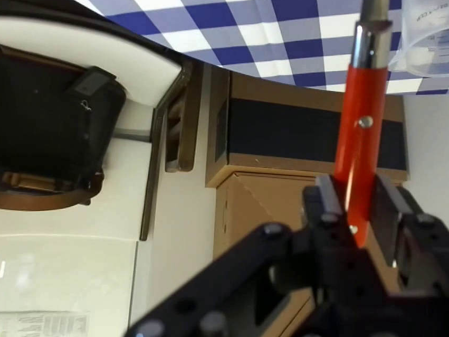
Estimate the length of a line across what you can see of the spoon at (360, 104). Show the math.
Real span ≈ 1.5 cm
Edge pixels: (343, 102), (383, 108)
Apparent span = sqrt((383 - 343)^2 + (108 - 102)^2) = 40 px
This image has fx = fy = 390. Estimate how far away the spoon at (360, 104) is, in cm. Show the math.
Distance = focal length * real span / apparent span = 390 * 1.5 / 40 = 14.6 cm
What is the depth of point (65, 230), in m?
1.113
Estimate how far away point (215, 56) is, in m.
0.485
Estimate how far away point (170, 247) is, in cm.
114.1
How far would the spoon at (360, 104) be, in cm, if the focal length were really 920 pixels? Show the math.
Distance = focal length * real span / apparent span = 920 * 1.5 / 40 = 34.5 cm
